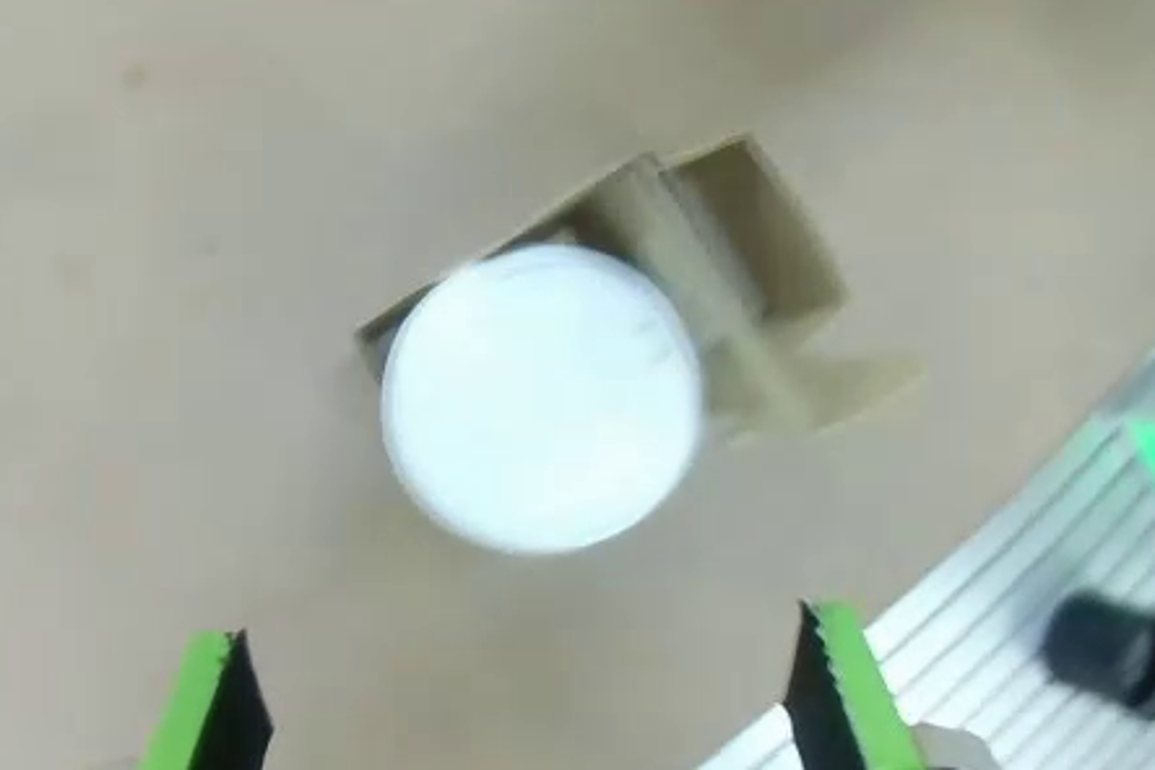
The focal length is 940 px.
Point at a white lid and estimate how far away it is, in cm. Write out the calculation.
Location: (544, 373)
Edge pixels: (383, 399), (701, 399)
Size in the image = 701 − 383 = 318 px
Real size ≈ 8.9 cm
Distance = focal length × real size / size in the image = 940 × 8.9 / 318 = 26.3 cm
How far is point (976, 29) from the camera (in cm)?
47.4
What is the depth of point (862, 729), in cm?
11.3
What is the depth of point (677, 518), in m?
0.452
